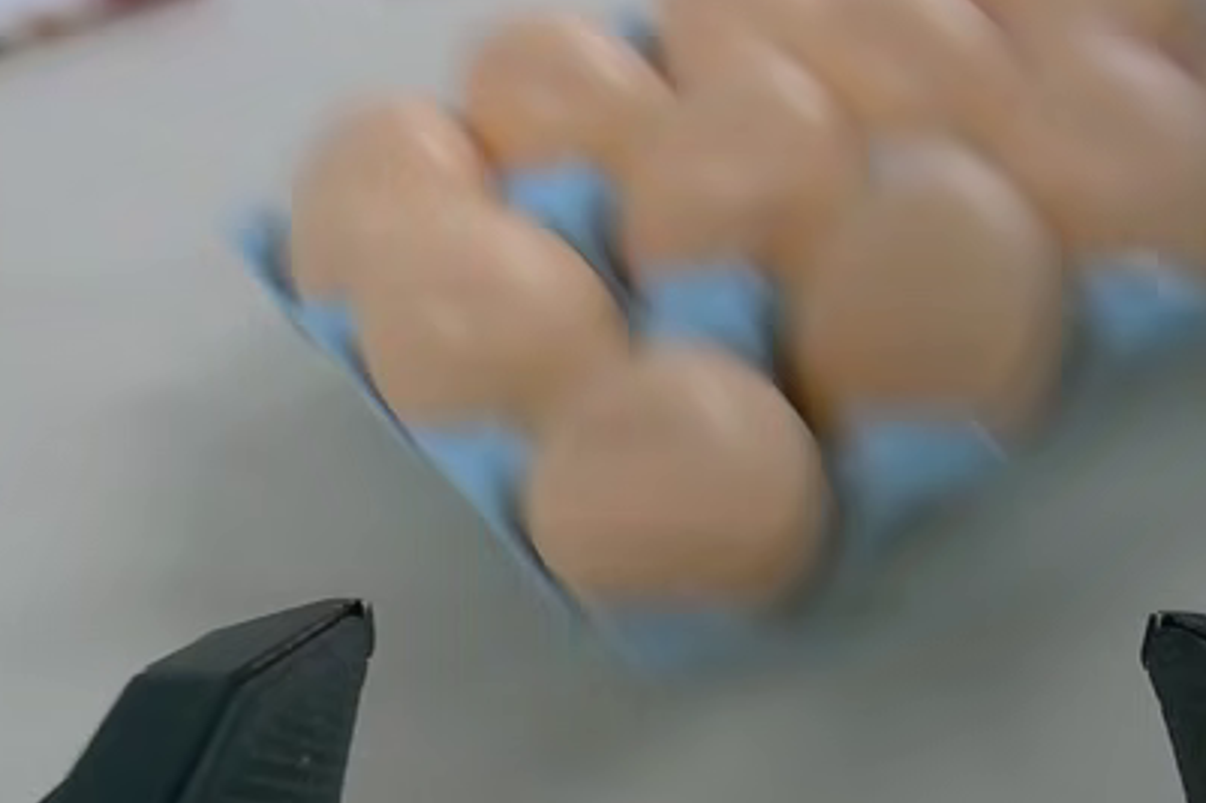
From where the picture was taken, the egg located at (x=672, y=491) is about 0.154 m away.
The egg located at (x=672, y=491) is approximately 0.039 m in width.
